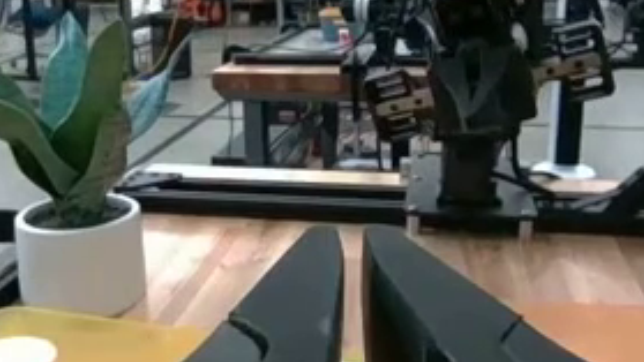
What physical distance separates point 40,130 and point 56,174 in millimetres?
41

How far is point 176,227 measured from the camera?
2.566 ft

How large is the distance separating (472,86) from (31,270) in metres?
0.387

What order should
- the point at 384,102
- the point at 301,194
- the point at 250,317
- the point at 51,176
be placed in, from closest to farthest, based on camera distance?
the point at 250,317 → the point at 51,176 → the point at 384,102 → the point at 301,194

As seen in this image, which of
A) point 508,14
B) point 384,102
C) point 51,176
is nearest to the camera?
point 51,176

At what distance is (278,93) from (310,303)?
1.777m

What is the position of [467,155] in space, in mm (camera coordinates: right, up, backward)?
(145, 26, -756)

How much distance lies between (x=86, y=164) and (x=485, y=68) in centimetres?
33.0

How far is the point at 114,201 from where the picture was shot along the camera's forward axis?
24.71 inches

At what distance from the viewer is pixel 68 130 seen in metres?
0.536

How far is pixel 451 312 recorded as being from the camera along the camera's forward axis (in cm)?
7.8

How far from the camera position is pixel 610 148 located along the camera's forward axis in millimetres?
3717

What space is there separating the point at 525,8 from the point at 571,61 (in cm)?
7.5

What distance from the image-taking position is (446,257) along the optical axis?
699 mm

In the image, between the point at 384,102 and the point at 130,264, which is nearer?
the point at 130,264

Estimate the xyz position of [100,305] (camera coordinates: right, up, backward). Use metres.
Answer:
(-0.173, -0.096, -0.583)

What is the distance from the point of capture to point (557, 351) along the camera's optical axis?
6.9 cm

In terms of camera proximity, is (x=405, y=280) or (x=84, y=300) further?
(x=84, y=300)

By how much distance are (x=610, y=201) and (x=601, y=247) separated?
2.47 inches

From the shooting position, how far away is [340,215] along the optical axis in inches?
31.21

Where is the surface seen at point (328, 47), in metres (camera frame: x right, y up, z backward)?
(0.017, 0.366, -2.023)

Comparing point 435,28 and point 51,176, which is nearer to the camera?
point 51,176

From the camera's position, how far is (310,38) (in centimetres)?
218.9
